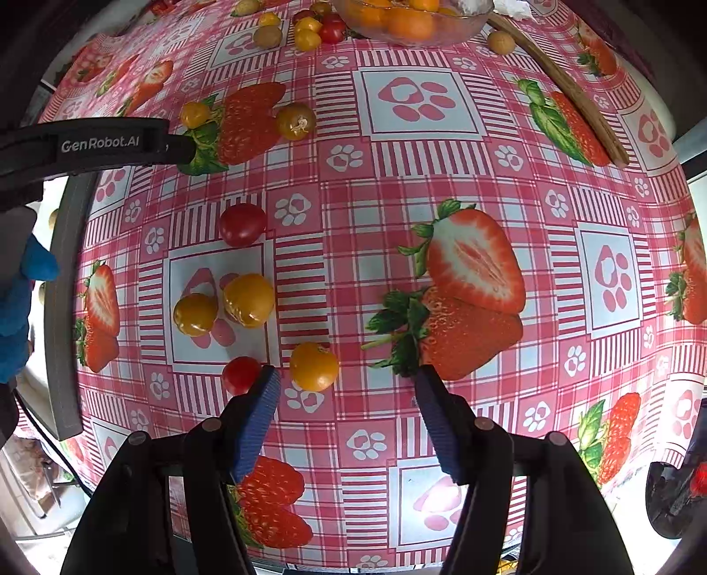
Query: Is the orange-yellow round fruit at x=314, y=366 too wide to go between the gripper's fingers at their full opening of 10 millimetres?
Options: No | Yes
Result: Yes
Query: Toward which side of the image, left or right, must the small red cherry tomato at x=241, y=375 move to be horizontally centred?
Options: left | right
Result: right
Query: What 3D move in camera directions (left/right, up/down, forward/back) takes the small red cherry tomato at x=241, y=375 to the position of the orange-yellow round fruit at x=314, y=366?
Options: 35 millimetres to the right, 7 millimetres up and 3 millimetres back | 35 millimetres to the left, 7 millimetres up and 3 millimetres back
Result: 35 millimetres to the right, 7 millimetres up and 3 millimetres back
